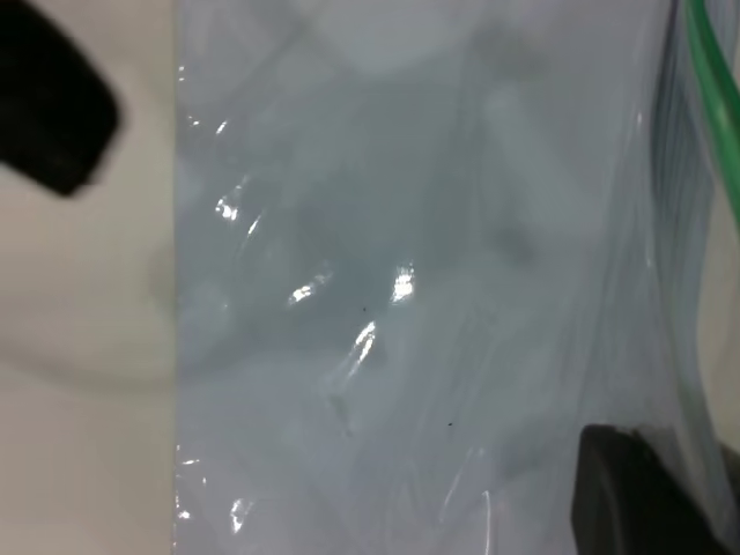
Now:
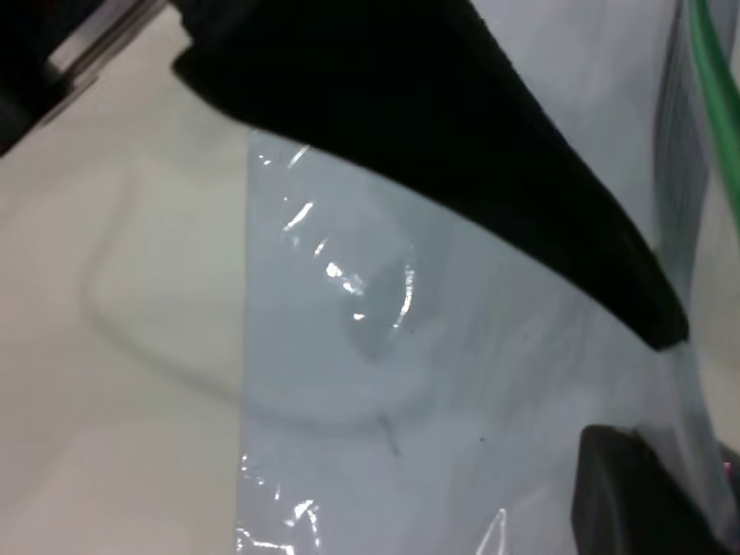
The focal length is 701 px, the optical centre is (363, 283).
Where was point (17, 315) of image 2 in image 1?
out of view
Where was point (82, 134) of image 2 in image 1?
out of view
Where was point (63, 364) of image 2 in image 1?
out of view
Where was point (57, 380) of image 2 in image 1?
out of view
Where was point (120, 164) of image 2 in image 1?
out of view
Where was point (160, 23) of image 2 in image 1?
out of view
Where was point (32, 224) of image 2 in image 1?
out of view
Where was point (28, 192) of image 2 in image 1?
out of view
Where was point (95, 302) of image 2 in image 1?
out of view
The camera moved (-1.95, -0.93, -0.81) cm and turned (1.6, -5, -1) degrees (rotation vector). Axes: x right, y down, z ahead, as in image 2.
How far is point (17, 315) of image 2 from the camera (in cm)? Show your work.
Match in image 1: out of view, so can't triangulate
Depth ~ 30.2 cm
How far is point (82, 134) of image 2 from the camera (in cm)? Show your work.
Match in image 1: out of view, so can't triangulate
Depth ~ 32.1 cm
